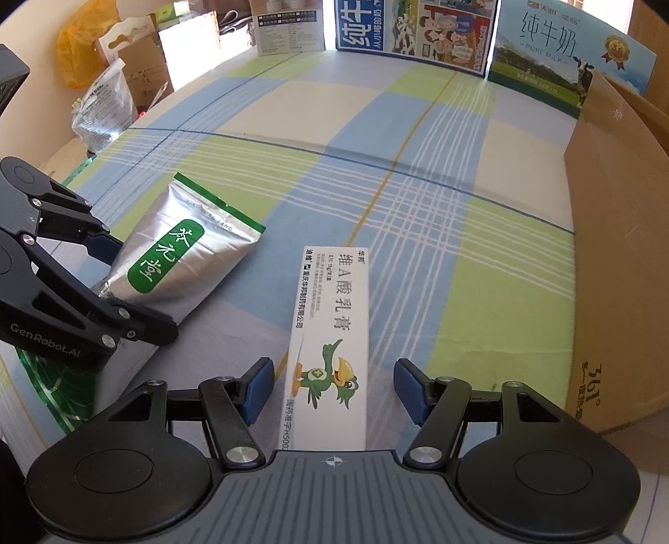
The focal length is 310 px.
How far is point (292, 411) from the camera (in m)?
0.132
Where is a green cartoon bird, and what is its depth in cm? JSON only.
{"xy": [319, 380], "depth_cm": 14.0}
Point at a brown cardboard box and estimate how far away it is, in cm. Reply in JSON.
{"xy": [145, 70], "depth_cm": 79.0}
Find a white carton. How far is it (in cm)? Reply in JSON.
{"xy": [324, 416], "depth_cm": 13.0}
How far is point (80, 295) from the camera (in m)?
0.104
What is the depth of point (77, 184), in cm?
29.9
